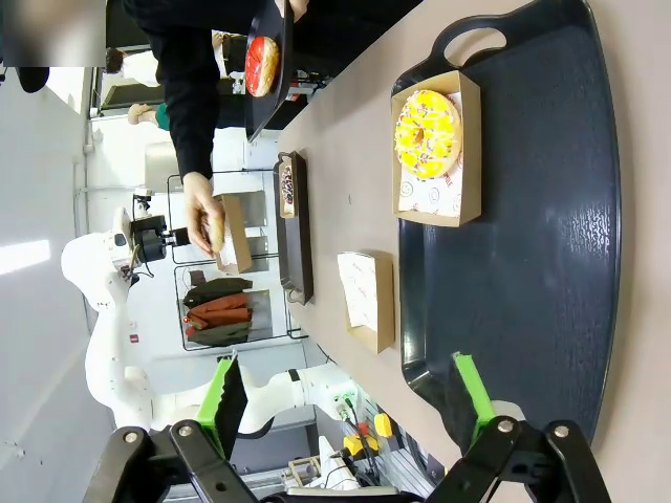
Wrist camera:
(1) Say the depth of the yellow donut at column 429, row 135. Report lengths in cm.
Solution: Its depth is about 35.7 centimetres.
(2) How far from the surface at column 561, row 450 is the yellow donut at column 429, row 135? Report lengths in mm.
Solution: Straight line: 331 millimetres.
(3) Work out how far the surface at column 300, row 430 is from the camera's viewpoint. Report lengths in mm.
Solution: The depth is 4782 millimetres.
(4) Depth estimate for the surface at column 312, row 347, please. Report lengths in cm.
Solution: Somewhere near 432.3 centimetres.
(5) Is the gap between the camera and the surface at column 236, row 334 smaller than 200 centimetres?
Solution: no
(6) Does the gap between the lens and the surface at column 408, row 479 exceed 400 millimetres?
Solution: yes
